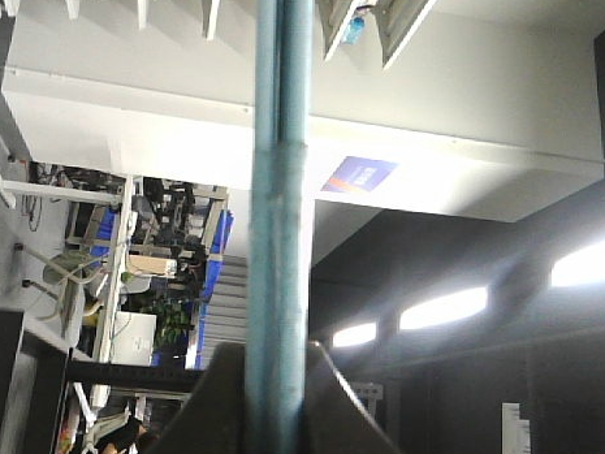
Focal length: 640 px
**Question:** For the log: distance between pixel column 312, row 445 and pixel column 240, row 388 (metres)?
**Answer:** 0.02

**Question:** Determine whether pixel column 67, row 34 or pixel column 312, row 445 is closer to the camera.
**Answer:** pixel column 312, row 445

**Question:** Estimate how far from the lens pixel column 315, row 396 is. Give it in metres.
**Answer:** 0.10

